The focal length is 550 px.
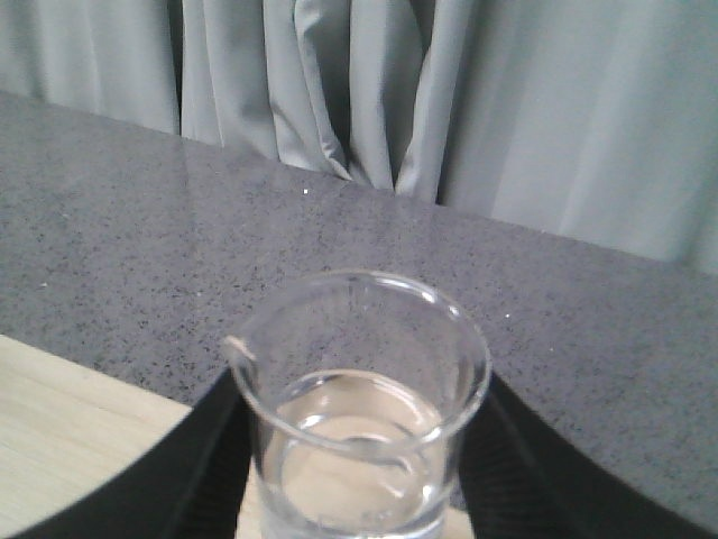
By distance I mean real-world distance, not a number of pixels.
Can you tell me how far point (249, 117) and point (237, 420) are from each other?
19.58 inches

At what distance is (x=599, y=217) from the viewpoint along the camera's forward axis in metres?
0.466

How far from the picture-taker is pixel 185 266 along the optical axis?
375mm

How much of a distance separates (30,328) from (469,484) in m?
0.298

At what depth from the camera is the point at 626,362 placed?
1.108 feet

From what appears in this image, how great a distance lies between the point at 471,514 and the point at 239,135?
525 millimetres

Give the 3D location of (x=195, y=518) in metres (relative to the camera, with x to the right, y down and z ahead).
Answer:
(-0.020, 0.031, 0.067)

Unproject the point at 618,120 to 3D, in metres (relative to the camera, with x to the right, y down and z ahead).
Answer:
(0.197, -0.105, 0.426)

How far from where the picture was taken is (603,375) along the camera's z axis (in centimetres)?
32.4

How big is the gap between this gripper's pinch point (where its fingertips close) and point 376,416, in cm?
1.7

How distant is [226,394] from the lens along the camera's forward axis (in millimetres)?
101

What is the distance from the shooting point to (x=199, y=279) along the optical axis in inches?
14.36

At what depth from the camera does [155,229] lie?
414mm

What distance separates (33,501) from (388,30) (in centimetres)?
39.2

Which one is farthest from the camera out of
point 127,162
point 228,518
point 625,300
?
point 127,162

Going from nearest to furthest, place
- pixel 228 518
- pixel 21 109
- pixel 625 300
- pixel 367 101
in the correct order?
pixel 228 518, pixel 625 300, pixel 367 101, pixel 21 109

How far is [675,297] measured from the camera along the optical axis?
412mm

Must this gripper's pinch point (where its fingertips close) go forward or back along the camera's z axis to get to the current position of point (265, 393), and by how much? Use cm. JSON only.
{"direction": "back", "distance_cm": 1.9}

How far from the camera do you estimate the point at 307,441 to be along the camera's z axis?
0.092 m

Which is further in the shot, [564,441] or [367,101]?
[367,101]

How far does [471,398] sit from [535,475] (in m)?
0.023

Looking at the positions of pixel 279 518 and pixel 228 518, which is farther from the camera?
pixel 279 518

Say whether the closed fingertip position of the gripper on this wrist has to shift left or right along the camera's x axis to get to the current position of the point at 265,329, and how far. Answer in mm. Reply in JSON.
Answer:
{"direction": "left", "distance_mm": 22}

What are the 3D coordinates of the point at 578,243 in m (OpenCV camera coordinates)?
(0.185, -0.012, 0.474)

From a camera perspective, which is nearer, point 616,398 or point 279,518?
point 279,518

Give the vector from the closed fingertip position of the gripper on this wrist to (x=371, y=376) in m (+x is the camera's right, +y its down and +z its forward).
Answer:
(0.001, -0.003, 0.014)

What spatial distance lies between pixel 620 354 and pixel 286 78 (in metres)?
0.363
